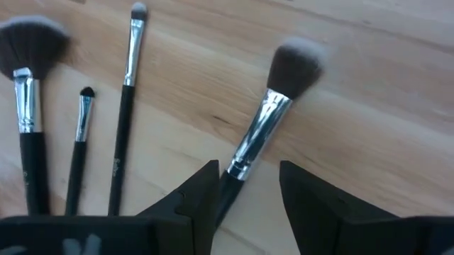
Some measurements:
[request] Suppose the image were accidentally flipped horizontally. Would the fan brush at (27,106) then show up to the left or right of the powder brush at (264,127)?
A. left
B. right
[reply] B
[request] Is it true that the fan brush at (27,106) is anywhere but the left half of the image?
A. no
B. yes
[reply] A
